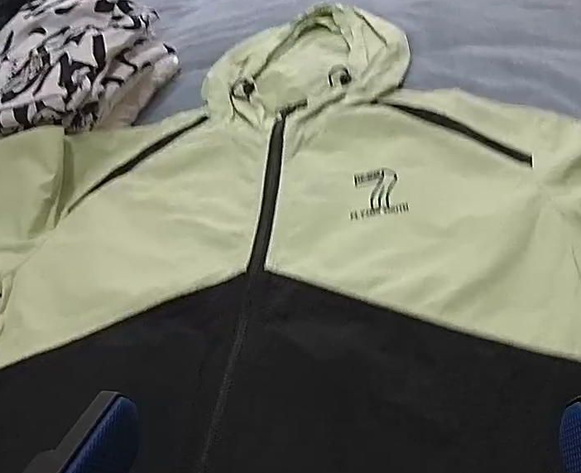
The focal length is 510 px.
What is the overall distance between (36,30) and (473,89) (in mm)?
980

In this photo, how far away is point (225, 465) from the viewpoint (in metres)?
0.378

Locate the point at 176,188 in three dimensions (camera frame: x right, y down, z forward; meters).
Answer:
(-0.163, -0.068, 0.716)

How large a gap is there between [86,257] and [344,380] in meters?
0.402

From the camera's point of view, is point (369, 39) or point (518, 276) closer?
point (518, 276)

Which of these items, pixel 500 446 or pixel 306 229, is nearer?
pixel 500 446

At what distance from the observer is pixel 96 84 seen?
868 mm

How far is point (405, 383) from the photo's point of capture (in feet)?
1.296

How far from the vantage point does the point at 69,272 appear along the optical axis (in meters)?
0.625

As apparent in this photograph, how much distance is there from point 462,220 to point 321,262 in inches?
6.18

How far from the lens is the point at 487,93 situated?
29.70 inches

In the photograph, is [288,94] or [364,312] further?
[288,94]

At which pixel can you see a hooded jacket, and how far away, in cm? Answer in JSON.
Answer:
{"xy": [411, 238], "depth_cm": 52.5}

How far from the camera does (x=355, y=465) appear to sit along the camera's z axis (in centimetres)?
35.4

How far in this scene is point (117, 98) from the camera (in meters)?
0.901

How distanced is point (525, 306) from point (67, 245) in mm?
582

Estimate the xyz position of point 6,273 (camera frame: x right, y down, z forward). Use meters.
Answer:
(-0.414, 0.052, 0.657)

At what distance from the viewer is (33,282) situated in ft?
2.049
